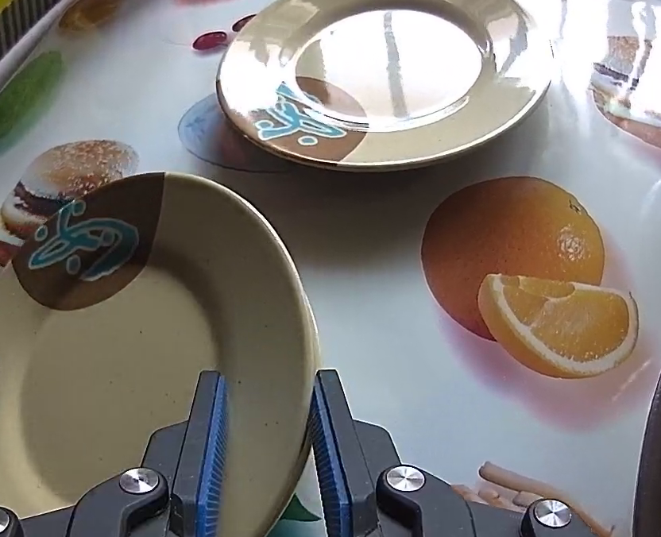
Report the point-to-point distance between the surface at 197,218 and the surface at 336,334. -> 5.8 cm
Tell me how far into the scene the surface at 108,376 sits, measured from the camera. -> 14.4 cm
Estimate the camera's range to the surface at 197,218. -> 14.9 cm
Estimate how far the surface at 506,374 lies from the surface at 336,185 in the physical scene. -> 9.3 cm
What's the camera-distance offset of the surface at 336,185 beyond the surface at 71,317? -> 2.7 cm
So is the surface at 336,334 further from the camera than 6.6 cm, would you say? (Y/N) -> Y
